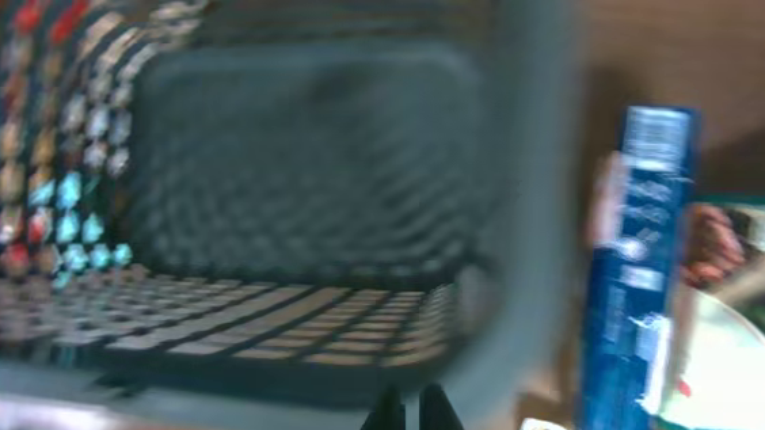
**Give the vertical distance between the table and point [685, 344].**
Approx. 5.0 centimetres.

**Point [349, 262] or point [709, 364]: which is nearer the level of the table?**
Point [349, 262].

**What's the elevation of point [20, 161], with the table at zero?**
Approx. 0.0 centimetres.

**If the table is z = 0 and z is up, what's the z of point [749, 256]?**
Approx. 6.6 centimetres.

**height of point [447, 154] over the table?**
Approx. 1.9 centimetres.

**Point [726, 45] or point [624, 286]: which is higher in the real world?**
Point [624, 286].

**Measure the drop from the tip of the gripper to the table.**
Approx. 32.9 centimetres.

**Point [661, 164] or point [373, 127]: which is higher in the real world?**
Point [661, 164].

